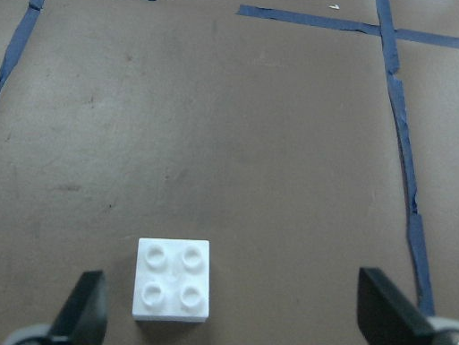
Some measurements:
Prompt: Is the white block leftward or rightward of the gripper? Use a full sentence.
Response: The side of the gripper that the white block is on is the left.

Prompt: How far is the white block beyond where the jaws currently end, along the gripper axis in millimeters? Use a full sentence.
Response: Depth-wise, along the approach, the white block lies in front of the fingers by 18 mm.

